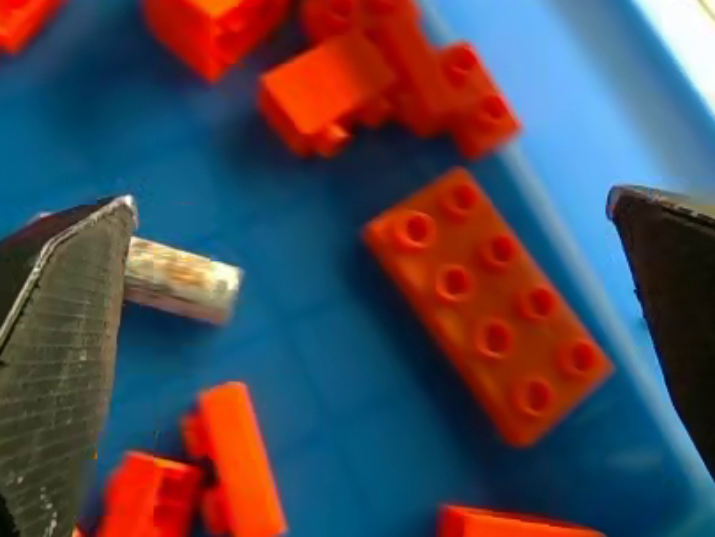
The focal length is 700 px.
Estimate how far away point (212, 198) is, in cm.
16.9
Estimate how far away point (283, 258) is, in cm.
16.7
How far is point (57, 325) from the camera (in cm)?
7.2
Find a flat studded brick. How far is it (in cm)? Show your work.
Position in the image: (488, 304)
Endpoints: (407, 199), (565, 412)
Size in the image = √((565 - 407)² + (412 - 199)²) = 265 px
True size ≈ 5.8 cm
Depth = focal length · true size / size in the image = 700 · 5.8 / 265 = 15.3 cm
